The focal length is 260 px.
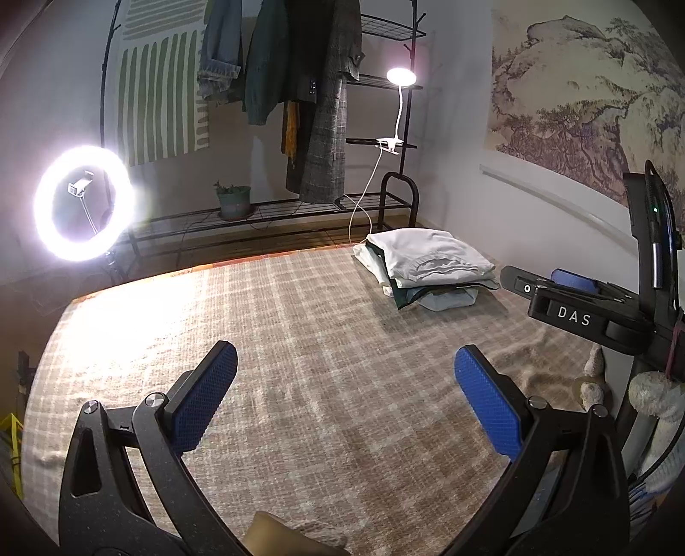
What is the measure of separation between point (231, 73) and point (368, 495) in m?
0.978

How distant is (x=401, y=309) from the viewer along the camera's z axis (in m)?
0.465

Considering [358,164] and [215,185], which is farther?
[358,164]

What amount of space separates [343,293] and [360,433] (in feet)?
0.893

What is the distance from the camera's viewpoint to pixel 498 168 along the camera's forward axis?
3.476 feet

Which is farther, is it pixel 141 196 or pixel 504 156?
pixel 141 196

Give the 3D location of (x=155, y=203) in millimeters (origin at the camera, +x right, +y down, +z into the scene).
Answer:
(-1076, -381, 1193)

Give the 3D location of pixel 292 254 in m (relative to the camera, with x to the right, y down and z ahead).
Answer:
(-0.122, -0.039, 0.614)

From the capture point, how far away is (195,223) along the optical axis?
1.008 meters

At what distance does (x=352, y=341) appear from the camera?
0.392 meters

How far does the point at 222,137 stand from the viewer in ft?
3.875

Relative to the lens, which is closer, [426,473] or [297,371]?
[426,473]

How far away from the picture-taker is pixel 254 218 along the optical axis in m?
1.066

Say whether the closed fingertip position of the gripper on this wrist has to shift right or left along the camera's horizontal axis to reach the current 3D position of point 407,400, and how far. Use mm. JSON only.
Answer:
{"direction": "right", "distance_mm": 82}

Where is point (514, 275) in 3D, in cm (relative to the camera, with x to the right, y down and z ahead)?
(13.2, 0.4, 17.4)

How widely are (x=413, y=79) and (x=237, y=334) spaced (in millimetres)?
972

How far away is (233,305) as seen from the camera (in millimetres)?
447

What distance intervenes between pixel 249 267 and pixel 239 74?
626 millimetres

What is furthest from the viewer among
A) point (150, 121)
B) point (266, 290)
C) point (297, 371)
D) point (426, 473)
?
point (150, 121)

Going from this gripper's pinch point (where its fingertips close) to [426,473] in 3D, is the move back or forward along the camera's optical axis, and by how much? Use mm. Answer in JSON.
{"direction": "forward", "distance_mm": 87}

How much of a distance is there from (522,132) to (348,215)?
3.625 ft

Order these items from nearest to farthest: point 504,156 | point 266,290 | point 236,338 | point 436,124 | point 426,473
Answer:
point 426,473 → point 236,338 → point 266,290 → point 504,156 → point 436,124

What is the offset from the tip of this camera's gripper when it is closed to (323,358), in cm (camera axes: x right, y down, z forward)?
(-2.9, 9.0, 23.0)

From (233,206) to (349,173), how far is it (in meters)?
0.837

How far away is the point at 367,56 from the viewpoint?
1.180m

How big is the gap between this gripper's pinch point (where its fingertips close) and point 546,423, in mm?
100

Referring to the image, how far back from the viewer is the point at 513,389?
71 mm
